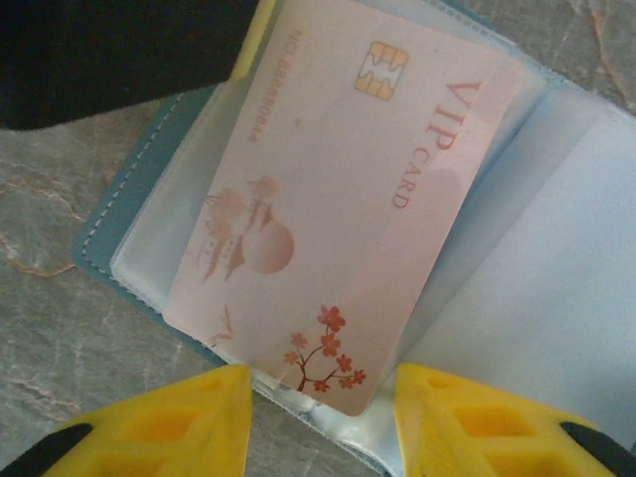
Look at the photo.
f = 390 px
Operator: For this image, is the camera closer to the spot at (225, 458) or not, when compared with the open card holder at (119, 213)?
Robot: Yes.
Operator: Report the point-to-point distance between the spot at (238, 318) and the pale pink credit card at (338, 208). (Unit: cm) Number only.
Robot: 3.4
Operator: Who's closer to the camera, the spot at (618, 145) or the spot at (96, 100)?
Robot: spot at (96, 100)
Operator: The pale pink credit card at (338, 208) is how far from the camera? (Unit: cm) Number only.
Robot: 8.6
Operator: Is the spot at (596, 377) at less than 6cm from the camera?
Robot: No.
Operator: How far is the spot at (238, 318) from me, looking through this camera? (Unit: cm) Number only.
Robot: 9.0
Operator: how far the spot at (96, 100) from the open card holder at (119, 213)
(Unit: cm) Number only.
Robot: 5.9
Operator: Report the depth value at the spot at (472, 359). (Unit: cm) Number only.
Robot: 8.8
